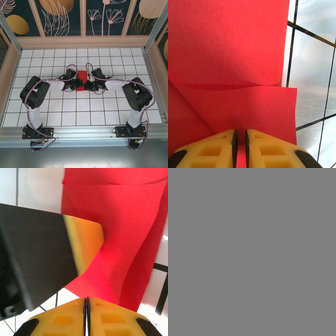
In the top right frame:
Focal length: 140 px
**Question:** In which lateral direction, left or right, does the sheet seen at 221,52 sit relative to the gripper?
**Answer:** Left.

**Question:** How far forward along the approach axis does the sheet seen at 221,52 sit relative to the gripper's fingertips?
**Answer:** 1.2 centimeters.

